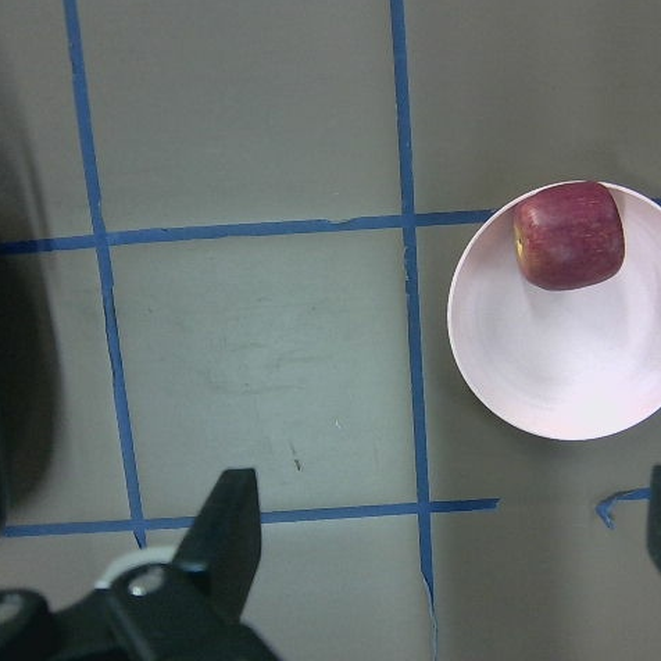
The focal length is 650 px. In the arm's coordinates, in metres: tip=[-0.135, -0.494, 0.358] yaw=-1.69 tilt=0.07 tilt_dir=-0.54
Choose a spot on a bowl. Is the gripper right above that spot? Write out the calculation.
Bowl: at (571, 365)
Where the gripper would land: (417, 311)
Error right in the image ~ 0.122 m
Error up in the image ~ -0.046 m
Image right, in the arm's axes = (cos(yaw), sin(yaw)) = (cos(-1.69), sin(-1.69)) = (-0.119, -0.993)
Image up, in the arm's axes = (-sin(yaw), cos(yaw)) = (0.993, -0.119)
Move = error right * image right + error up * image up = 0.122 * (-0.119, -0.993) + (-0.046) * (0.993, -0.119) = (-0.060, -0.116) m
Goal = tip + move = (-0.135, -0.494) + (-0.060, -0.116) = (-0.195, -0.610) m
Length of the move = sqrt((-0.060)**2 + (-0.116)**2) = 0.131 m
Lined up (within 0.02 m)? 0.131 >= 0.02, so no
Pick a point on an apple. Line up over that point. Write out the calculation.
Apple: at (568, 224)
Where the gripper would land: (417, 311)
Error right in the image ~ 0.099 m
Error up in the image ~ 0.065 m
Image right, in the arm's axes = (cos(yaw), sin(yaw)) = (cos(-1.69), sin(-1.69)) = (-0.119, -0.993)
Image up, in the arm's axes = (-sin(yaw), cos(yaw)) = (0.993, -0.119)
Move = error right * image right + error up * image up = 0.099 * (-0.119, -0.993) + 0.065 * (0.993, -0.119) = (0.053, -0.106) m
Goal = tip + move = (-0.135, -0.494) + (0.053, -0.106) = (-0.082, -0.600) m
Length of the move = sqrt(0.053**2 + (-0.106)**2) = 0.119 m
Already lined up (within 0.02 m)? 0.119 >= 0.02, so no
